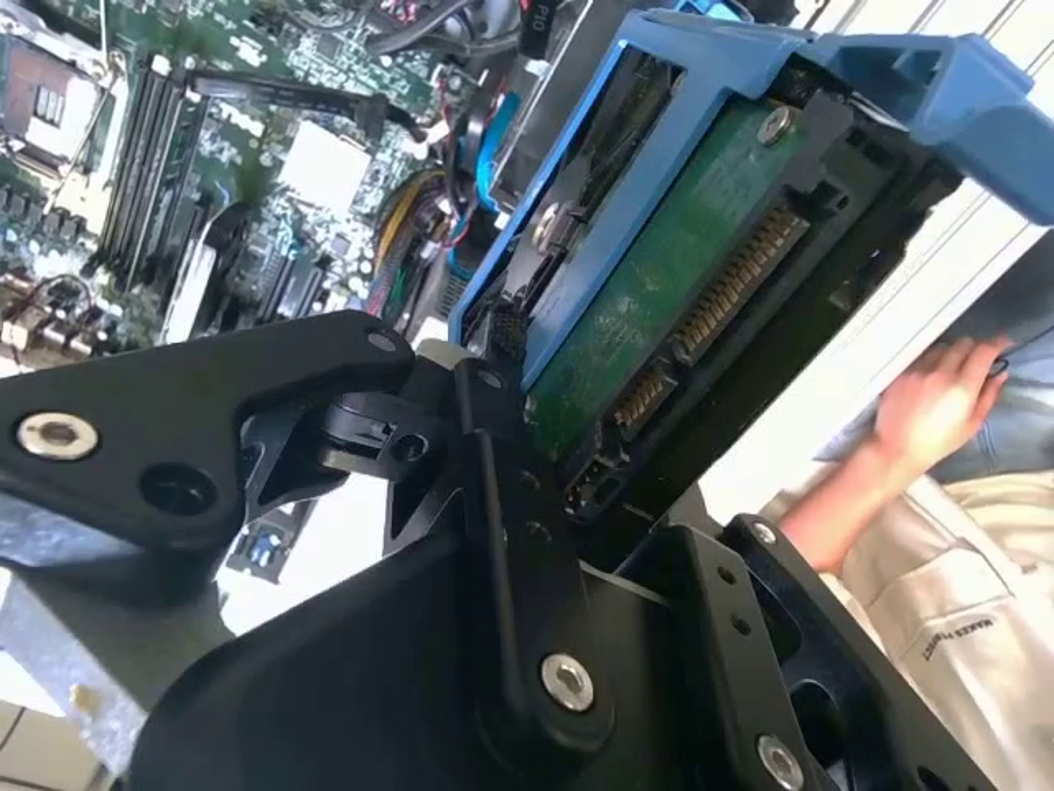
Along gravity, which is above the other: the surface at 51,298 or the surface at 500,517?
the surface at 500,517

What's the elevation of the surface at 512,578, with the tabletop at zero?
37.8 centimetres

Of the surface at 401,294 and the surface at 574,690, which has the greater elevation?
the surface at 574,690

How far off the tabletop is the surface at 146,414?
36.8 centimetres

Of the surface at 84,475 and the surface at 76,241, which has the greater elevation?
the surface at 84,475

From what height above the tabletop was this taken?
42.8 centimetres

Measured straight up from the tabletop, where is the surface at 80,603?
38.6 centimetres

